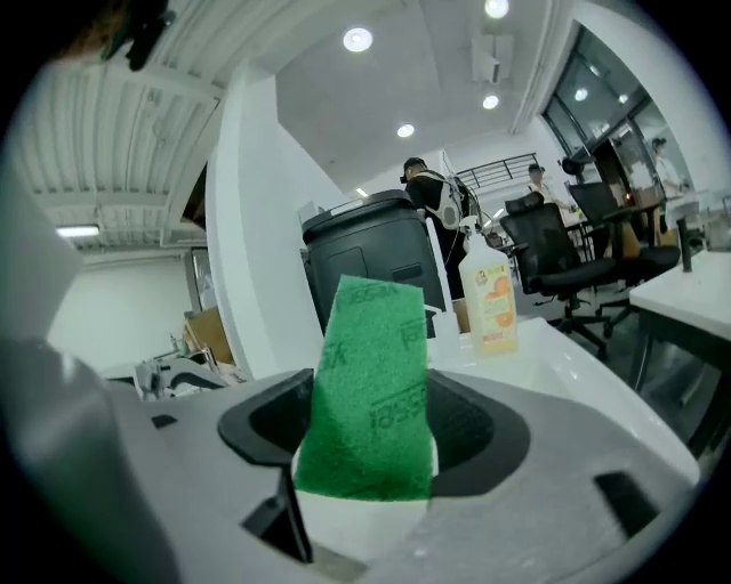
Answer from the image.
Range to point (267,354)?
Approx. 48.1 centimeters.
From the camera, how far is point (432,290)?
Approx. 63.6 centimeters.
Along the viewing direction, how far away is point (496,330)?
Approx. 30.4 centimeters.
